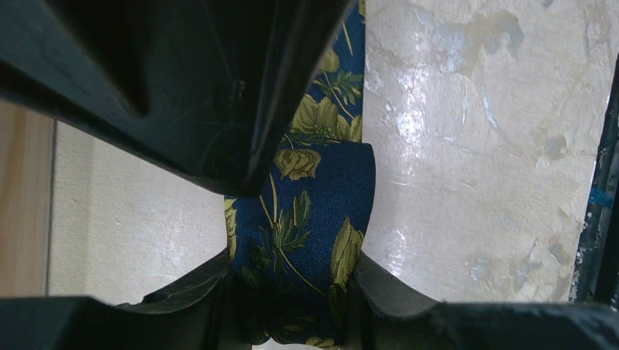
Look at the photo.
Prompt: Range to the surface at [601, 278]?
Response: 170 millimeters.

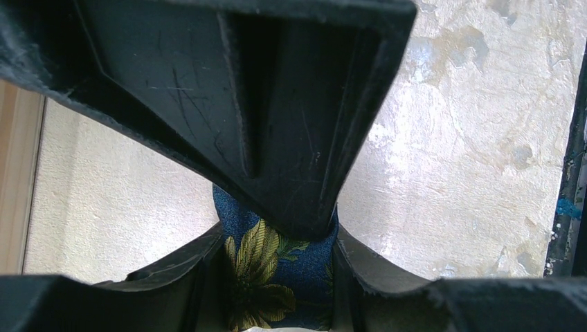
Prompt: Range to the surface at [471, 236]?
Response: 161 millimeters.

